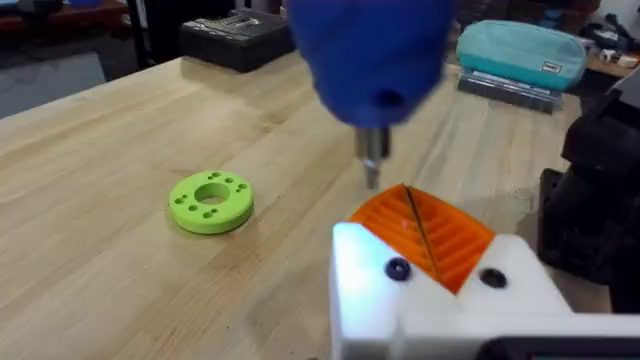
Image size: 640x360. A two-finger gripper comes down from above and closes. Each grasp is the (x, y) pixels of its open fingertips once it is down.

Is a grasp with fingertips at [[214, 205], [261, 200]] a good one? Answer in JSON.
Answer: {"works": true}

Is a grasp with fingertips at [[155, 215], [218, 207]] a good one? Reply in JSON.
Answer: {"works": true}

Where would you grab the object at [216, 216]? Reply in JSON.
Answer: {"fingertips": [[184, 236], [258, 201]]}

